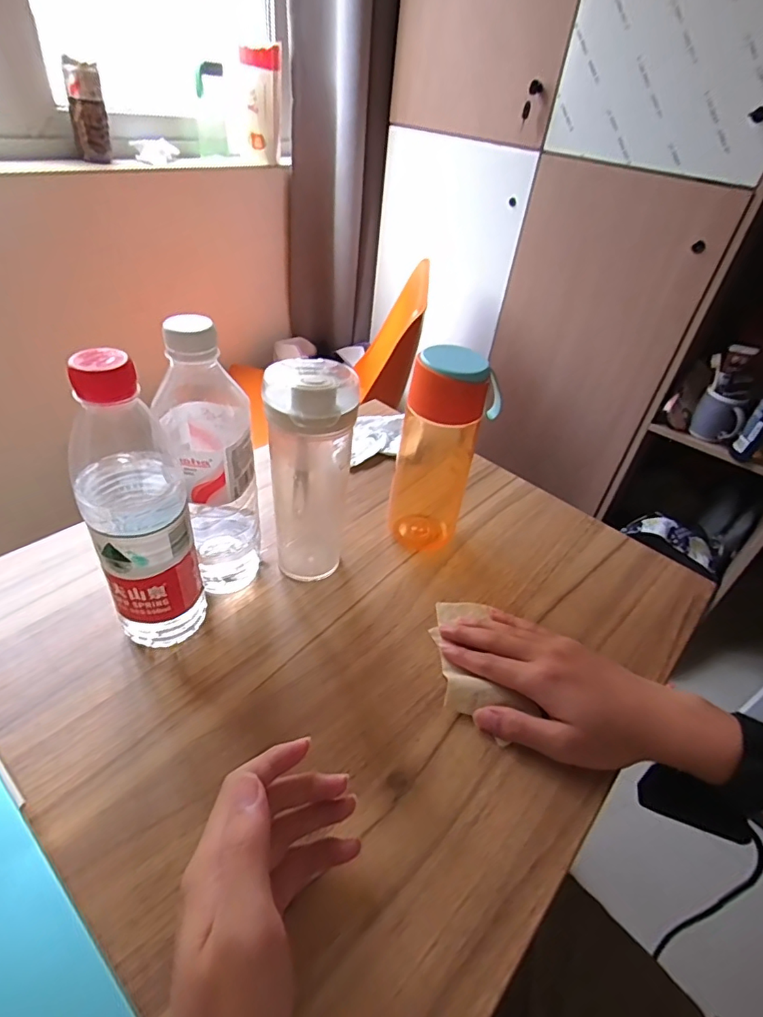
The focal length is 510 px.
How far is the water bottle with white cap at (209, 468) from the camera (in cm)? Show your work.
Edge pixels: (172, 315), (253, 582)
True size ~ 21.3 cm
Size in pixels = sqrt((253 - 172)**2 + (582 - 315)**2) = 279 px
Distance = focal length * true size / size in pixels = 510 * 21.3 / 279 = 38.9 cm
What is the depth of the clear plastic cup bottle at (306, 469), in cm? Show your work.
Edge pixels: (310, 358), (310, 582)
True size ~ 18.5 cm
Size in pixels = 582 - 358 = 224 px
Distance = focal length * true size / size in pixels = 510 * 18.5 / 224 = 42.1 cm
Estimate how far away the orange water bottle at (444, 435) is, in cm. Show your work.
Edge pixels: (464, 346), (427, 550)
True size ~ 19.2 cm
Size in pixels = sqrt((464 - 427)**2 + (550 - 346)**2) = 207 px
Distance = focal length * true size / size in pixels = 510 * 19.2 / 207 = 47.3 cm
